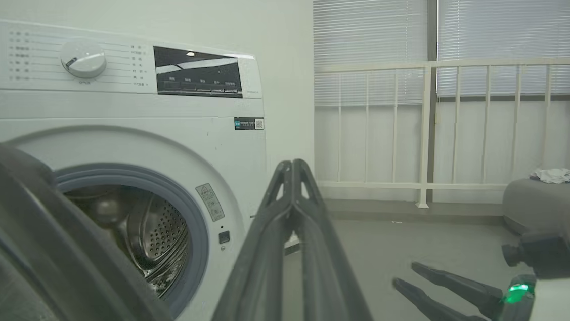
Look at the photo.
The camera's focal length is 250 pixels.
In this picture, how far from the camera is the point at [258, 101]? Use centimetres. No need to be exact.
It's 52 cm away.
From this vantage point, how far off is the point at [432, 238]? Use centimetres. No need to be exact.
About 146 cm.
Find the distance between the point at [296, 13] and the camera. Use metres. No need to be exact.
The depth is 1.12 m.
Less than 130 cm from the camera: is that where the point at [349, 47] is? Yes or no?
No
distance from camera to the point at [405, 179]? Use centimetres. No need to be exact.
Looks like 186 cm.
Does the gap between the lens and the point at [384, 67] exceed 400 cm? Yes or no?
No
